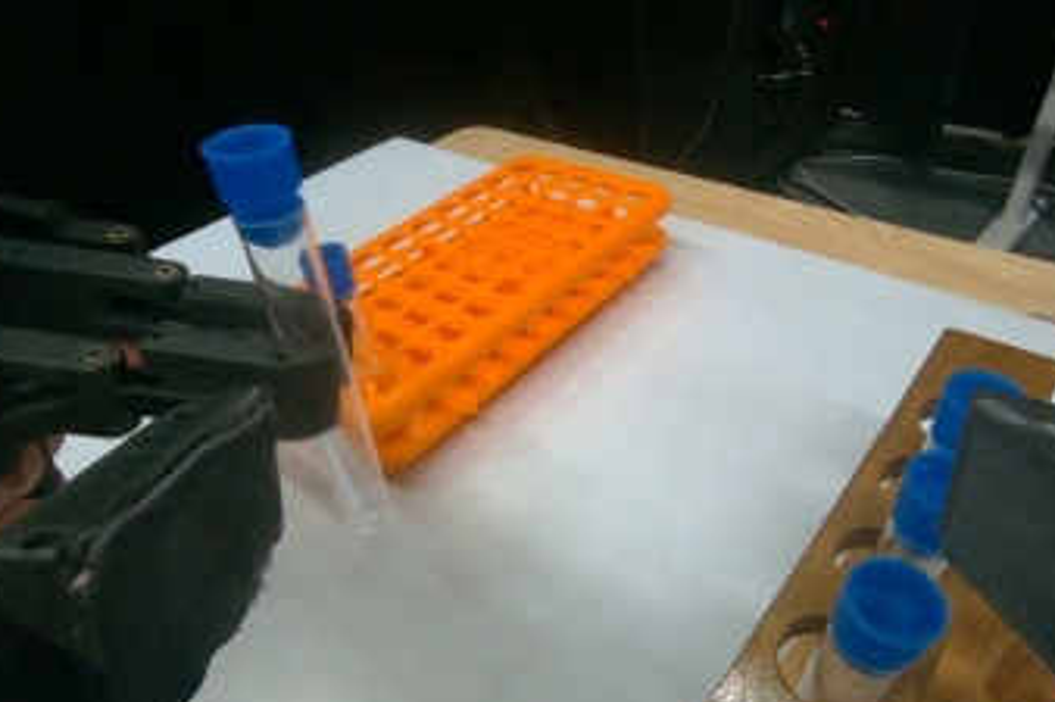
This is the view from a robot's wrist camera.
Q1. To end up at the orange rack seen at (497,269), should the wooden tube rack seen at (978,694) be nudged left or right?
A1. left

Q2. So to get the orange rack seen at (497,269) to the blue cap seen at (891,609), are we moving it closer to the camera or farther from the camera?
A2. closer

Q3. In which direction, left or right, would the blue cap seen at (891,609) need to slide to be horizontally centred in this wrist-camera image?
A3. left

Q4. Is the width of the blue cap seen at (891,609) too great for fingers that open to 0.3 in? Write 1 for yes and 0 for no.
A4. 1

